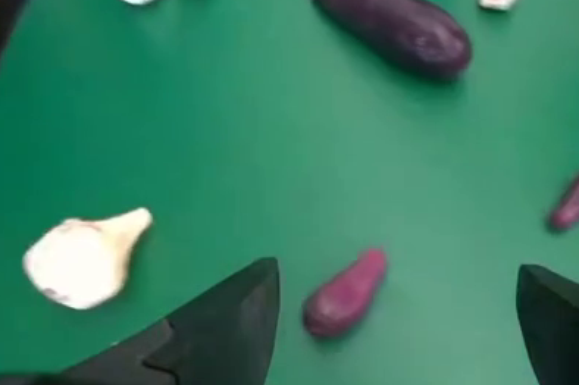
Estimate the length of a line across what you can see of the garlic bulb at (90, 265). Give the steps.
Physical size ≈ 4.2 cm
Edge pixels: (84, 221), (96, 304)
Apparent size = √((96 − 84)² + (304 − 221)²) = 84 px
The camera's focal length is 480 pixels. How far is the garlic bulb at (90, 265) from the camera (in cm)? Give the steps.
Depth = focal length × physical size / apparent size = 480 × 4.2 / 84 = 24.0 cm
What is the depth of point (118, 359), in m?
0.06
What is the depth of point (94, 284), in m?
0.24
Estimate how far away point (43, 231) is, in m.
0.28
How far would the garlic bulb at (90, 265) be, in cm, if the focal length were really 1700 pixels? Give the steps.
Depth = focal length × physical size / apparent size = 1700 × 4.2 / 84 = 85.0 cm
